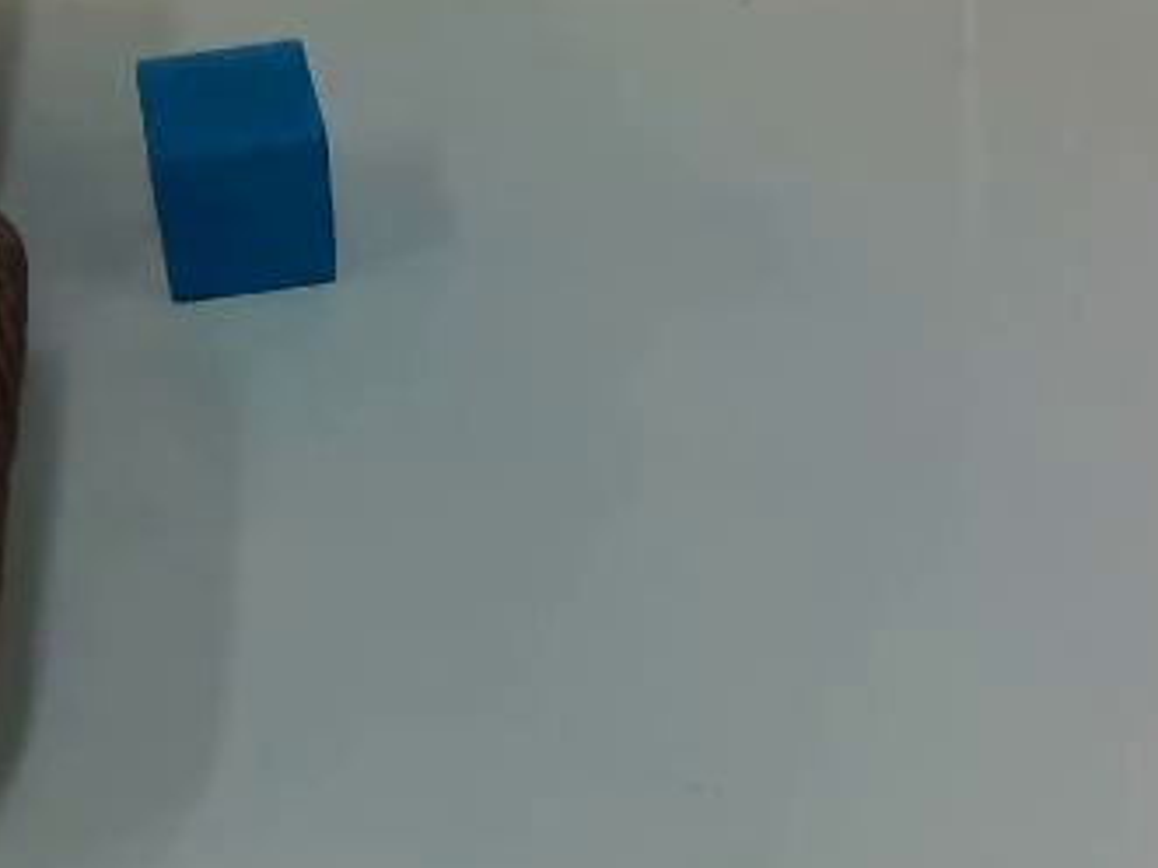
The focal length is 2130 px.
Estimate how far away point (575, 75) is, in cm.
68.4
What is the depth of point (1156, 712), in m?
0.502
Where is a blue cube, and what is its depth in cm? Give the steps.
Pixel: (236, 169)
Endpoints: (225, 51), (258, 290)
Size in the image = √((258 − 225)² + (290 − 51)²) = 241 px
Physical size ≈ 6.6 cm
Distance from the camera = focal length × physical size ÷ size in the image = 2130 × 6.6 ÷ 241 = 58.3 cm
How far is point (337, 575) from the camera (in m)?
0.544
